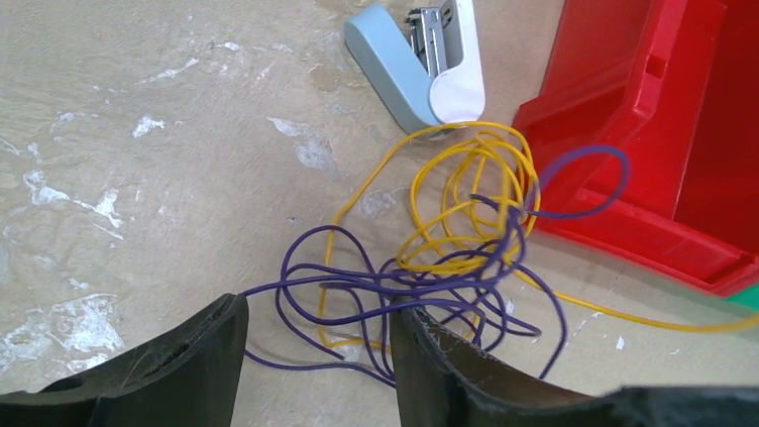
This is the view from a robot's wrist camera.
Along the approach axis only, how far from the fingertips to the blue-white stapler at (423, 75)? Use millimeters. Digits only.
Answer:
93
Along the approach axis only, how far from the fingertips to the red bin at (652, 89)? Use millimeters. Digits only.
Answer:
52
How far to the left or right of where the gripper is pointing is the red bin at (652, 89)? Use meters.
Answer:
0.114 to the right
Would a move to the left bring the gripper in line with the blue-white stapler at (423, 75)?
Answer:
no
